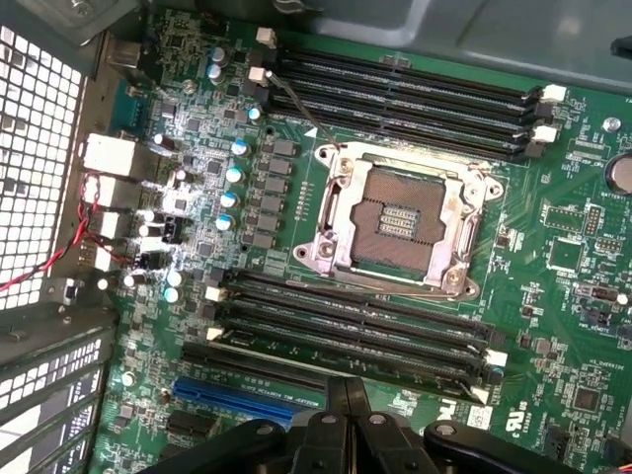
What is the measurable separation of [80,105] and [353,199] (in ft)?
0.47

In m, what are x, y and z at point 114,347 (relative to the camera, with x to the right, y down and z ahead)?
(-0.117, 0.062, 0.225)

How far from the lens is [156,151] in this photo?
0.722ft

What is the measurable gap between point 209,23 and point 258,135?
66 mm

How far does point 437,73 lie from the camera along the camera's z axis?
207mm

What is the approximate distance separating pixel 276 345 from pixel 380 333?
0.06 m

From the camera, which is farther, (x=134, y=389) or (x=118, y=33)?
(x=134, y=389)

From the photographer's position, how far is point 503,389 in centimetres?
21.1

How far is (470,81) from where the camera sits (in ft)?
0.68

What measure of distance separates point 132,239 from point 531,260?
0.732 ft

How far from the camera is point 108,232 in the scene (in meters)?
0.21

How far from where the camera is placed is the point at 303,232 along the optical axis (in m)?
0.22

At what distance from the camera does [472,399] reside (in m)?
0.19

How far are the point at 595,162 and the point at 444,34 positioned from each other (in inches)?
4.19

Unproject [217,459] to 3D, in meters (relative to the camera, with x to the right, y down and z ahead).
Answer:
(-0.022, 0.049, 0.086)

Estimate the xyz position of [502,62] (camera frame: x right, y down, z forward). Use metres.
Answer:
(0.098, -0.094, 0.202)

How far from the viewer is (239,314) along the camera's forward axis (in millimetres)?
214

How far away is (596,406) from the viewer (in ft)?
0.68

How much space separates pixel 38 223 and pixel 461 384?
0.725 ft

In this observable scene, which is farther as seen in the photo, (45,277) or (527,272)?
(527,272)

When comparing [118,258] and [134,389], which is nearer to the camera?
[118,258]
